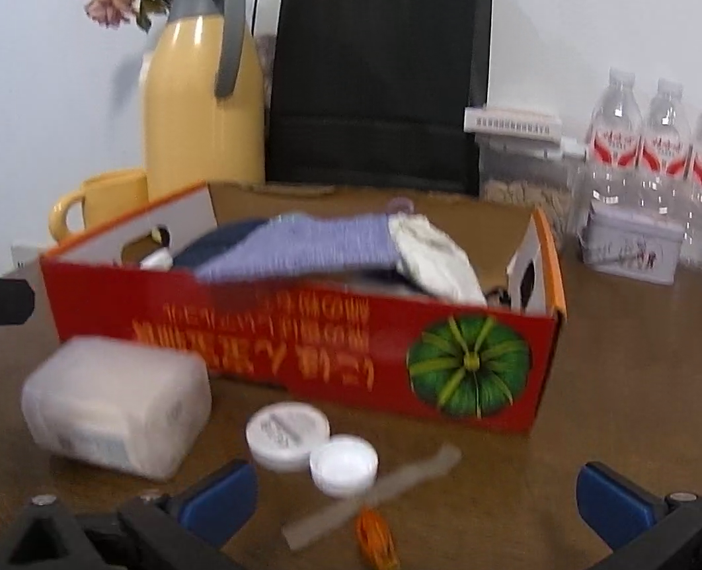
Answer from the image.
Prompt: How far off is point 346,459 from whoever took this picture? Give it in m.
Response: about 0.207 metres

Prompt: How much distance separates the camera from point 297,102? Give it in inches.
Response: about 23.0 inches

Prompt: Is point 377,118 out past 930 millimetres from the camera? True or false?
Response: false

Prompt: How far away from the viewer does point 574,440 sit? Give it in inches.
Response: about 9.0 inches

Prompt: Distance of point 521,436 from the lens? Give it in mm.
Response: about 233 millimetres

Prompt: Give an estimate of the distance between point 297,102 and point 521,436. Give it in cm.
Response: about 49.1 centimetres

